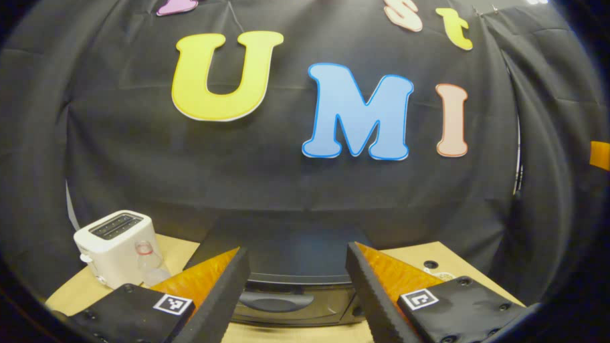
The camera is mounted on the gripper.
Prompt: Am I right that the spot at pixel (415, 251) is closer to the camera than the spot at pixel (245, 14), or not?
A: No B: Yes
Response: A

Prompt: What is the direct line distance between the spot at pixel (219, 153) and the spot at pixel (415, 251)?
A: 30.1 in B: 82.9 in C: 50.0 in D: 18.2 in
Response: A

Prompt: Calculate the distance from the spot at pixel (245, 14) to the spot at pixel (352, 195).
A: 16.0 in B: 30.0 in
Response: B

